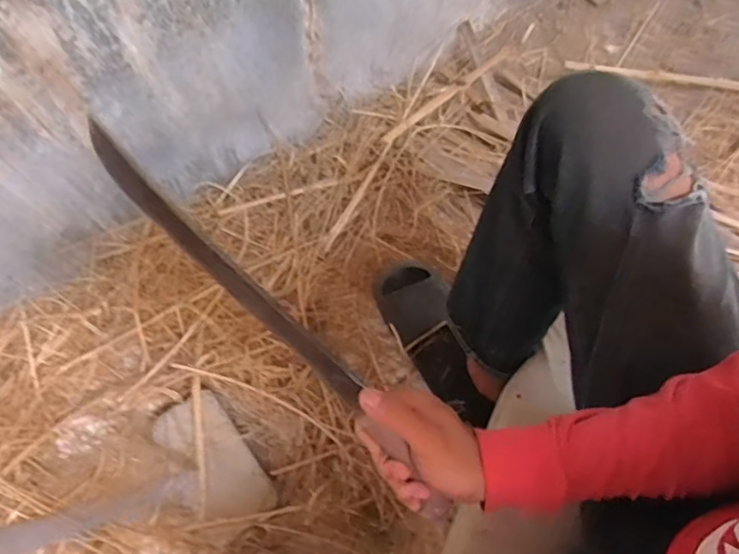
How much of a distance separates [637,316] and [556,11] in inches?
38.21

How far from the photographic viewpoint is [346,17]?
900mm

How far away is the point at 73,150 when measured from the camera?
29.53 inches

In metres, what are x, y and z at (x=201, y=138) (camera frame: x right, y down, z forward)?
(-0.272, -0.225, 0.880)

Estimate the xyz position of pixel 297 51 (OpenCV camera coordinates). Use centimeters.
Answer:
(-11.8, -36.9, 88.6)

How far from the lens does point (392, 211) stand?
978 millimetres

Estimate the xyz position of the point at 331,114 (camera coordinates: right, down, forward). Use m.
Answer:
(-0.074, -0.315, 1.052)

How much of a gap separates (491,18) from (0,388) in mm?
1170

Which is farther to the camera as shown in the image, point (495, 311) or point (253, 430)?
point (253, 430)

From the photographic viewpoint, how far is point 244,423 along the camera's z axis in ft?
2.805

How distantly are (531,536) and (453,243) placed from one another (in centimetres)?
51.9

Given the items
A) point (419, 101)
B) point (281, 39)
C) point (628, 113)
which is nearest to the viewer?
point (628, 113)

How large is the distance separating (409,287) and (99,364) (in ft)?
1.729

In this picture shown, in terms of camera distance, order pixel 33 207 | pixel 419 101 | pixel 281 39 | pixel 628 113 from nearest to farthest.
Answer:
pixel 628 113 < pixel 33 207 < pixel 281 39 < pixel 419 101

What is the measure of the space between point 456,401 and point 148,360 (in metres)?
0.493

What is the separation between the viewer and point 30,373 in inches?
34.52

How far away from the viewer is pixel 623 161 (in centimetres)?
45.3

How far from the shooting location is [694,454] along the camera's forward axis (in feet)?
1.296

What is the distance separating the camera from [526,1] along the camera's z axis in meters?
1.187

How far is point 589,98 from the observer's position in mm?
463

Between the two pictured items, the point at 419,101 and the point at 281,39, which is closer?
the point at 281,39

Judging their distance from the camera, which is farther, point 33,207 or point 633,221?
point 33,207

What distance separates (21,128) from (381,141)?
55.1cm
